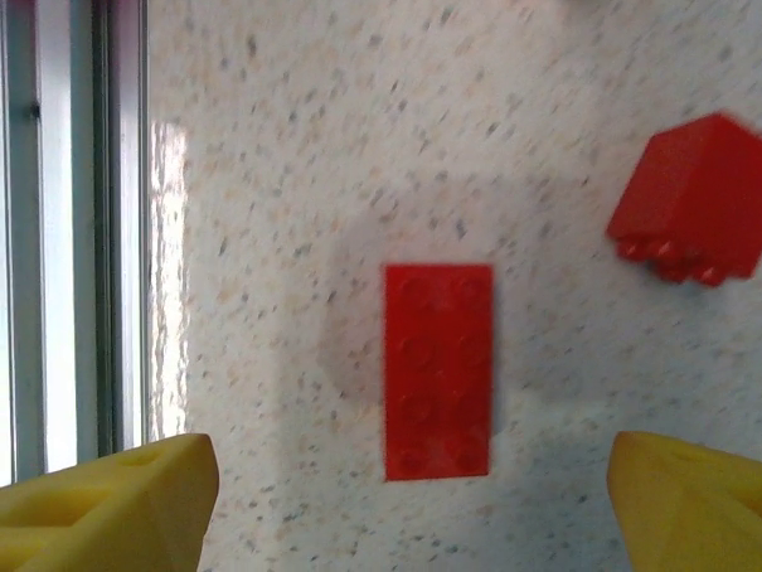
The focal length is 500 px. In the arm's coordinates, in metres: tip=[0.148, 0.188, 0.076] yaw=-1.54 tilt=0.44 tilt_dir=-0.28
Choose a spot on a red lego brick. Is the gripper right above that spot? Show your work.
Red lego brick: pixel (437, 339)
Where the gripper would land: (387, 389)
Gap right in the picture ≈ 0.015 m
Gap up in the picture ≈ 0.014 m
Picture right, in the arm's axes = (cos(yaw), sin(yaw)) = (cos(-1.54), sin(-1.54)) = (0.031, -1.000)
Picture up, in the arm's axes = (-sin(yaw), cos(yaw)) = (1.000, 0.031)
Move = gap right × picture right + gap up × picture up = 0.015 × (0.031, -1.000) + 0.014 × (1.000, 0.031) = (0.014, -0.015) m
Goal = tip + move = (0.148, 0.188) + (0.014, -0.015) = (0.162, 0.173) m
Distance to move = √(0.014² + (-0.015)²) = 0.021 m
Lined up (within 0.02 m)? 0.021 ≥ 0.02, so no
